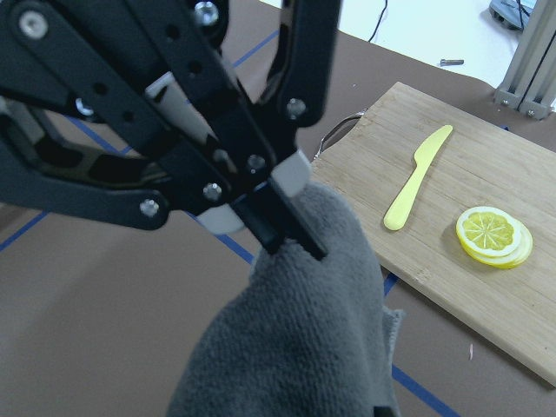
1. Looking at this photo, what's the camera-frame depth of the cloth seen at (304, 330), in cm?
15.3 cm
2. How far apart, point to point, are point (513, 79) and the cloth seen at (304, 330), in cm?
49.7 cm
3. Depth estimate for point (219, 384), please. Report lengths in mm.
150 mm
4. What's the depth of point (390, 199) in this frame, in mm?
461 mm
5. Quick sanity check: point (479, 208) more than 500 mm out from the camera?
no
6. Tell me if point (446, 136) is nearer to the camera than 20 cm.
no
